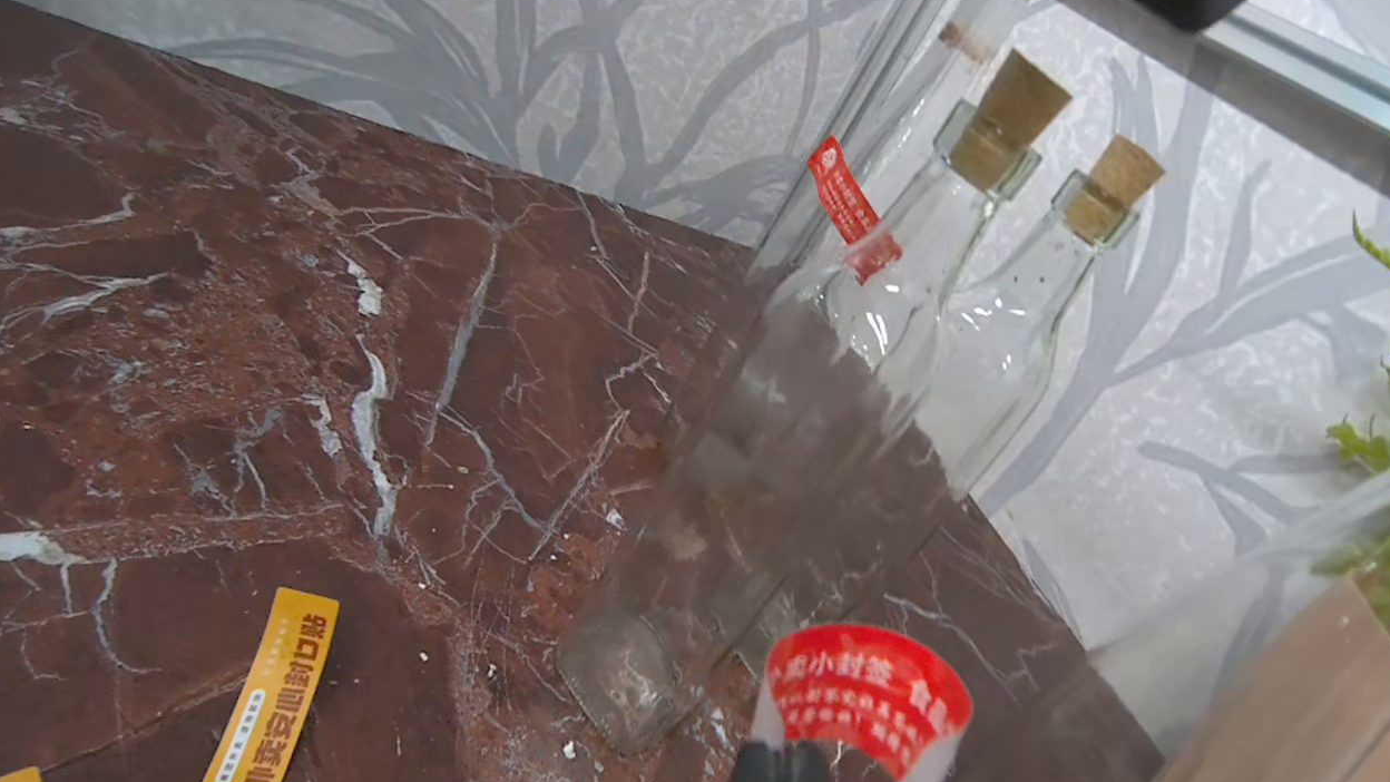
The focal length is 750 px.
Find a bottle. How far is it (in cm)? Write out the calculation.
Position in the image: (803, 411)
Edges: (600, 730), (1032, 63)
Size in pixels = sqrt((1032 - 600)^2 + (730 - 63)^2) = 795 px
Actual size ≈ 27.7 cm
Distance = focal length * actual size / size in pixels = 750 * 27.7 / 795 = 26.1 cm
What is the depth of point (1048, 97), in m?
0.211
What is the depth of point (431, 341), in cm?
42.6
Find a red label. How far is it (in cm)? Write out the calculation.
Position in the image: (884, 713)
Edges: (769, 658), (961, 730)
Size in pixels = sqrt((961 - 769)^2 + (730 - 658)^2) = 205 px
Actual size ≈ 2.9 cm
Distance = focal length * actual size / size in pixels = 750 * 2.9 / 205 = 10.6 cm
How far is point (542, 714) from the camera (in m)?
0.295
